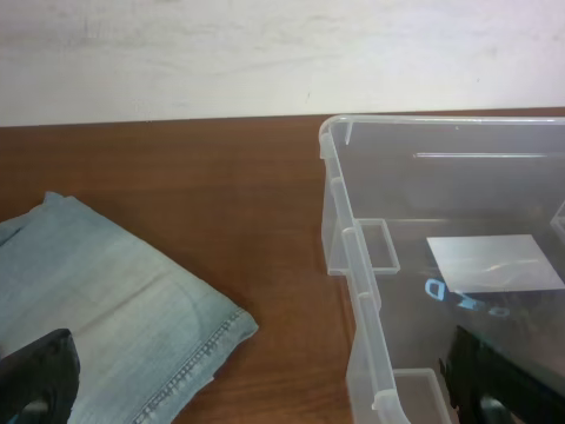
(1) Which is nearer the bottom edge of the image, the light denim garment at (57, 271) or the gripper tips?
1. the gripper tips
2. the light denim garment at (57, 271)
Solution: 1
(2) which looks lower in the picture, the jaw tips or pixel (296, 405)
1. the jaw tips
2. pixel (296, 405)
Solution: 2
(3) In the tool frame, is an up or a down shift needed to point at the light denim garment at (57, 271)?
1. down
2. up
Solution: 1
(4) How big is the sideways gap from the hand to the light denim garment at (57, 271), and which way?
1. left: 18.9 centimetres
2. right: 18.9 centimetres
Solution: 1
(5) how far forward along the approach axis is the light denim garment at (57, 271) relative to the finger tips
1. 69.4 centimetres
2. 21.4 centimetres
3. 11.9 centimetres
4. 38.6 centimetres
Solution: 2
